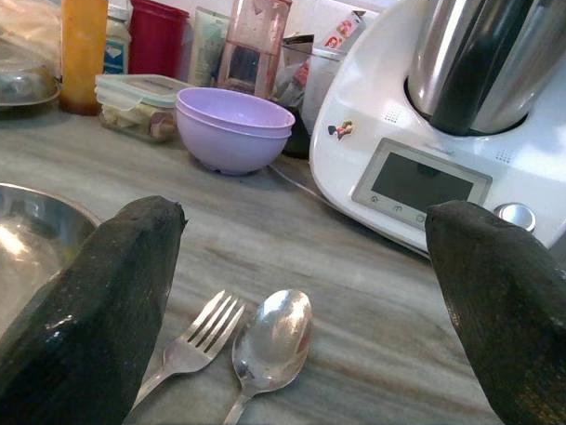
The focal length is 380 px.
Is the camera closer to the spot at pixel (258, 142) than to the spot at pixel (319, 347)? Answer yes or no. -> No
How much farther off is the spot at pixel (27, 59) than the spot at pixel (85, 298)? -> That's about 38.0 cm.
What depth does the camera see the spot at pixel (215, 330) at? -> 21.7 cm from the camera.
Let me know the depth of the spot at pixel (32, 285). -> It's 20.4 cm away.
Give me the depth of the spot at pixel (317, 31). -> Looks like 63.1 cm.
